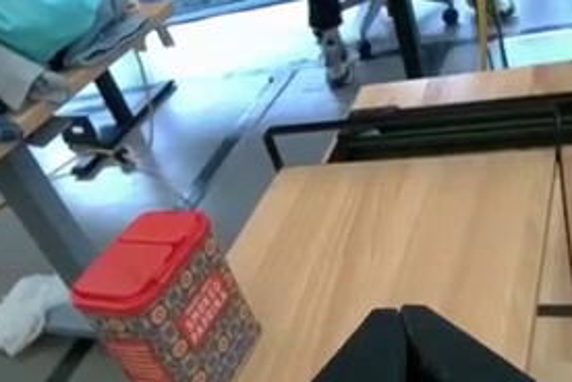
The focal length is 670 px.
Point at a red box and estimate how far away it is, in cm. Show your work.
Location: (166, 312)
Endpoints: (114, 358), (230, 274)
Size in pixels = sqrt((230 - 114)^2 + (358 - 274)^2) = 143 px
Physical size: about 6.8 cm
Depth = focal length * physical size / size in pixels = 670 * 6.8 / 143 = 31.9 cm
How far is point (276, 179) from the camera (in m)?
0.496
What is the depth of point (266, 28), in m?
3.605
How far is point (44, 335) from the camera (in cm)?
196.2
